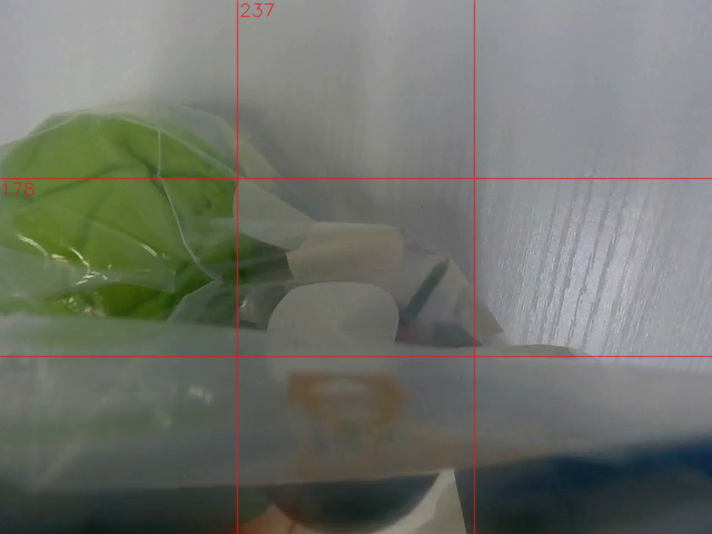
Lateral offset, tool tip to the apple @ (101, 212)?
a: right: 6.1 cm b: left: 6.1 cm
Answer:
b: left: 6.1 cm
